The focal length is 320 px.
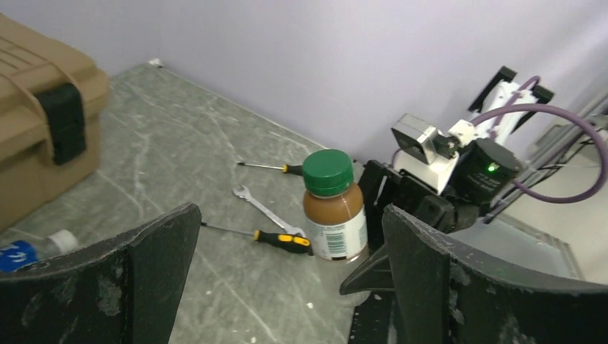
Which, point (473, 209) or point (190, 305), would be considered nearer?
point (473, 209)

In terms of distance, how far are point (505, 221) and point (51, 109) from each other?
3.380 ft

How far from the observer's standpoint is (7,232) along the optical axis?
43.5cm

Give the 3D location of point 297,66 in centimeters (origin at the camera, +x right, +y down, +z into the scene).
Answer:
(-1.7, -26.4, 79.6)

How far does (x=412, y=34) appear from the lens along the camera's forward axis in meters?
0.682

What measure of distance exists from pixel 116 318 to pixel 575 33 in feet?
2.721

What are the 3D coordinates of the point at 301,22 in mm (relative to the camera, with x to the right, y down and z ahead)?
(-7, -347, 734)

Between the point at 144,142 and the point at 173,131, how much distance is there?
0.231 feet

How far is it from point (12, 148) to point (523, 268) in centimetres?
46.4

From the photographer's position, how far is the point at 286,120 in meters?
0.896

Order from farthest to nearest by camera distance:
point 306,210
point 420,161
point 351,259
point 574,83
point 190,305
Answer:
point 574,83, point 190,305, point 420,161, point 351,259, point 306,210

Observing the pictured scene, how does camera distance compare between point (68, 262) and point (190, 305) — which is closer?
point (68, 262)

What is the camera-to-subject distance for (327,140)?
89.3cm

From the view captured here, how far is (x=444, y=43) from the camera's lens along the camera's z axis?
67.2 cm

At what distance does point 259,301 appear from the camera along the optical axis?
48.6 centimetres

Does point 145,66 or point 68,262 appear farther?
point 145,66

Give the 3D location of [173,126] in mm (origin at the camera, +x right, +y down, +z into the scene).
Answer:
(-293, -103, 707)

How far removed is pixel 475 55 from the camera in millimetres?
668

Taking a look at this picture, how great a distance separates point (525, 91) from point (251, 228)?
510 millimetres

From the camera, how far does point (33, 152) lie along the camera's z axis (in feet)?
1.303

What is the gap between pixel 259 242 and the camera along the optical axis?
1.845 ft

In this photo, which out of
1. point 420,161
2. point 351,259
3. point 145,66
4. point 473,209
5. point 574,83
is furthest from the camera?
point 145,66

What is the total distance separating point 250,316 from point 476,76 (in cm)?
66.1
